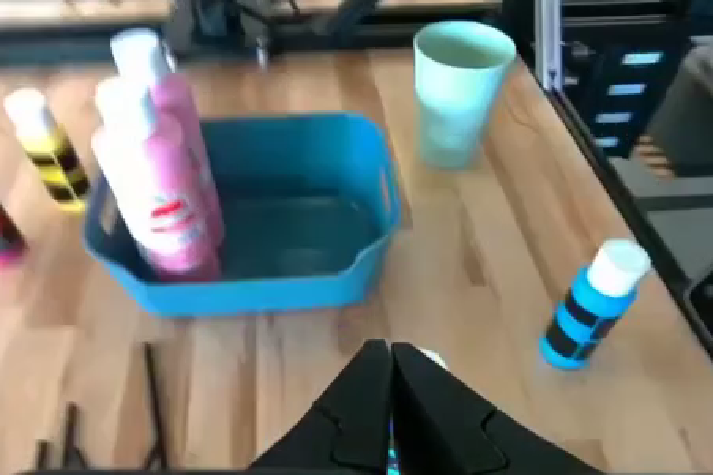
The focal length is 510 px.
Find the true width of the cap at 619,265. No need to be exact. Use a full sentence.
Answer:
The cap at 619,265 is roughly 3 cm across.
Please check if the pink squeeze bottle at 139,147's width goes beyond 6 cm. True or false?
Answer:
false
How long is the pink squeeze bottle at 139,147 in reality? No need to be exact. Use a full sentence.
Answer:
Physically, the pink squeeze bottle at 139,147 is about 13 cm in length.
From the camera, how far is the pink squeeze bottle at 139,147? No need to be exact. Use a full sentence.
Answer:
In this image, the depth of the pink squeeze bottle at 139,147 is roughly 27 cm.
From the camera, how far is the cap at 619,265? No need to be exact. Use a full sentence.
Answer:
Measured from the camera, the cap at 619,265 is 28 cm away.
